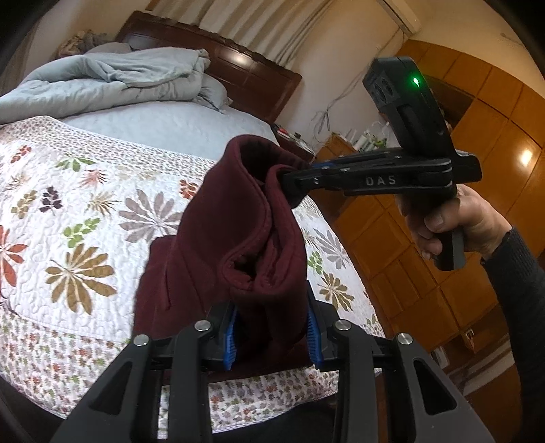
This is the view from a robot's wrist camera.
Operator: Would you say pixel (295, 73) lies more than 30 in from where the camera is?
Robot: Yes
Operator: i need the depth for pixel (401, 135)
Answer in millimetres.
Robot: 147 mm
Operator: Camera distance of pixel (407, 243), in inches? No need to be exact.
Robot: 53 in
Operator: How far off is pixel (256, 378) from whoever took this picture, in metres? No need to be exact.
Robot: 0.28 m
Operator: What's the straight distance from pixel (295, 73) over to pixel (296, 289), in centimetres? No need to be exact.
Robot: 214 cm
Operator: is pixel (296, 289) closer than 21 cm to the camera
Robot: Yes
